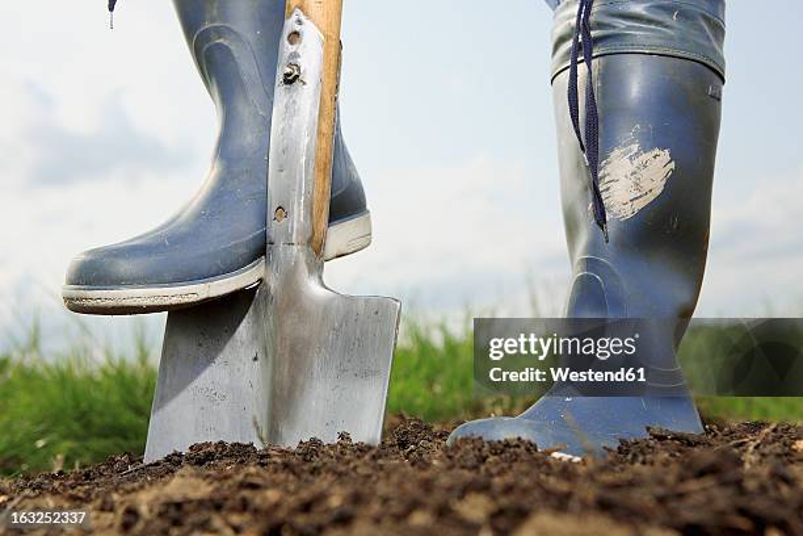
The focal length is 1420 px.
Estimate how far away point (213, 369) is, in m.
1.323
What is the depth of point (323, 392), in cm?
125.2
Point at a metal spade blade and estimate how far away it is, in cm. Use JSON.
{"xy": [299, 302], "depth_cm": 128.2}
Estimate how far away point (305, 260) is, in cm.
129.7
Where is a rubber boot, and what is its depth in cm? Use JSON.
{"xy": [639, 239], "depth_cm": 119.6}
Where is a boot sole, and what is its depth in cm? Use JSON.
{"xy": [204, 288], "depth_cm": 128.4}
